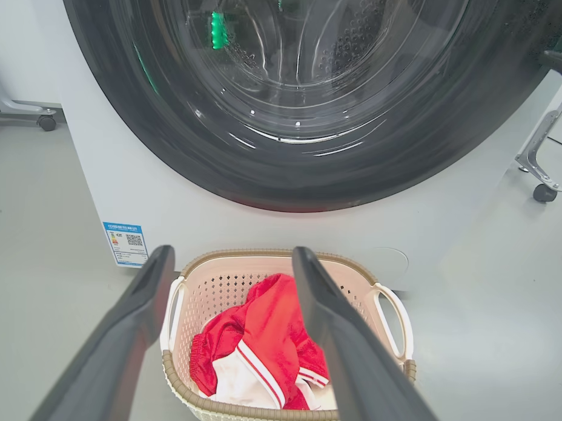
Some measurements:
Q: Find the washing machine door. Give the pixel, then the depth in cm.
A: (x=275, y=175), 40.2 cm
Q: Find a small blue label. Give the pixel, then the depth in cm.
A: (x=126, y=242), 49.6 cm
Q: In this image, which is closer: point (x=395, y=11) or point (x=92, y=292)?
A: point (x=395, y=11)
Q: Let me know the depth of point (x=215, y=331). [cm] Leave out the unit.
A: 41.0
